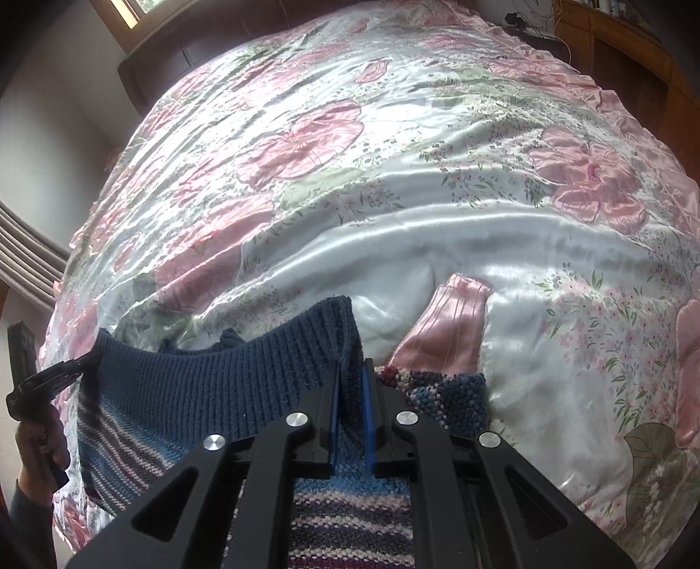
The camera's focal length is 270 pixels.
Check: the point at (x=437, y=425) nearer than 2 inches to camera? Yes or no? no
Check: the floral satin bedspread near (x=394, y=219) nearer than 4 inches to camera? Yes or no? no
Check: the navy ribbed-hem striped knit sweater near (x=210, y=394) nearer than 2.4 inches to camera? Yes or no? no
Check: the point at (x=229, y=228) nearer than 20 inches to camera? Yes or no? yes
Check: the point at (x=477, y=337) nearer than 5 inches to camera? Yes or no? no
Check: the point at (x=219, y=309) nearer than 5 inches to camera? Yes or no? no
